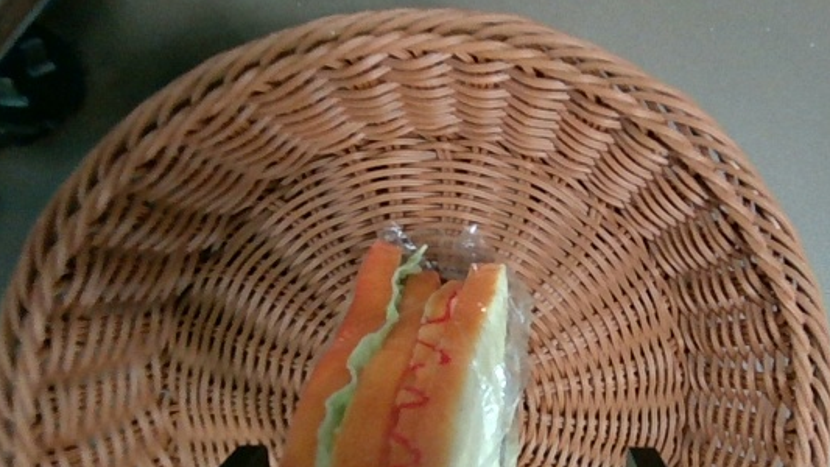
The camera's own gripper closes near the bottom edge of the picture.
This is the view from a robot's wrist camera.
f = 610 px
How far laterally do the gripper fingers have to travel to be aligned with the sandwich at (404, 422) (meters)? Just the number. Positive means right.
-0.012
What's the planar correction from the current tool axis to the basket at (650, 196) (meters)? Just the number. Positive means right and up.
0.070, 0.067
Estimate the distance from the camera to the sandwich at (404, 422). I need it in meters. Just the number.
0.152
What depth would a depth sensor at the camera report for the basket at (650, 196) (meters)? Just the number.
0.227
